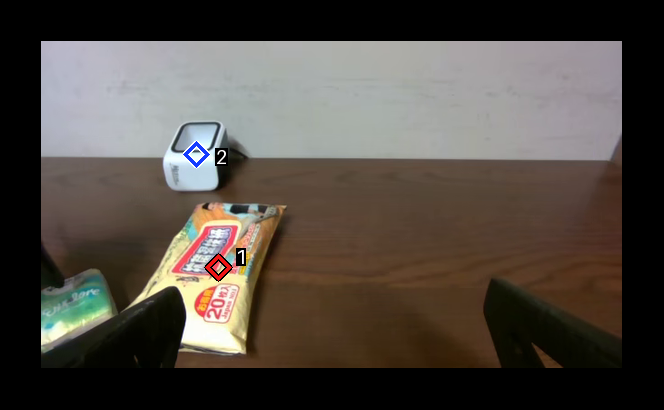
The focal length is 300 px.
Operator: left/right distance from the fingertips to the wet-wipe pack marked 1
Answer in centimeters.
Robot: Left: 10.8cm
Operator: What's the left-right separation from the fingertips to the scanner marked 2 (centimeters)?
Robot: Left: 21.5cm
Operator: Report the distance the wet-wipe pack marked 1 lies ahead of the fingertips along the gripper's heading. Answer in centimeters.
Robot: ~16.0cm
